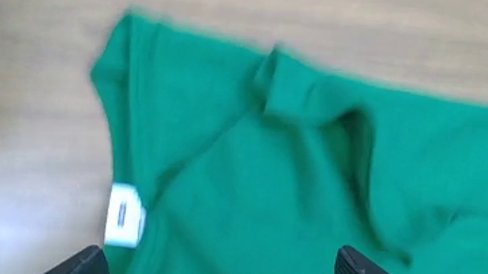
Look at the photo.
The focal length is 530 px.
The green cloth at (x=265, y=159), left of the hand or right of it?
Right.
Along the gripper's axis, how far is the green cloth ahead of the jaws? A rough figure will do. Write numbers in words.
Fourteen centimetres.
